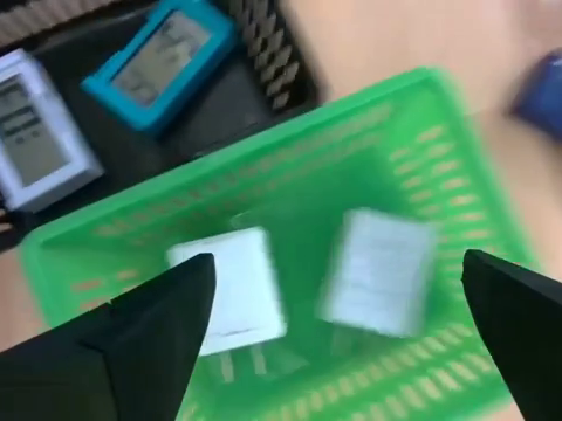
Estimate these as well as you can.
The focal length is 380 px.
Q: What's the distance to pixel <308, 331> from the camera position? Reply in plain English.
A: 176 millimeters, roughly.
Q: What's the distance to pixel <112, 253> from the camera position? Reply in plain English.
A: 163 millimeters, roughly.
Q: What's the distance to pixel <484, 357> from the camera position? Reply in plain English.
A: 135 millimeters, roughly.
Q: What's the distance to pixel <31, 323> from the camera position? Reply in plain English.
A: 181 millimeters, roughly.
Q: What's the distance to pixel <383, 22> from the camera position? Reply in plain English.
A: 191 millimeters, roughly.
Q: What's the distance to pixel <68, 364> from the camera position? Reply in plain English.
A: 53 millimeters, roughly.
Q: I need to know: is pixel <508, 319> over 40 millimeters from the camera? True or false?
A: true
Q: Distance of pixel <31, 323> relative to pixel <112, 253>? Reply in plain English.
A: About 58 millimeters apart.
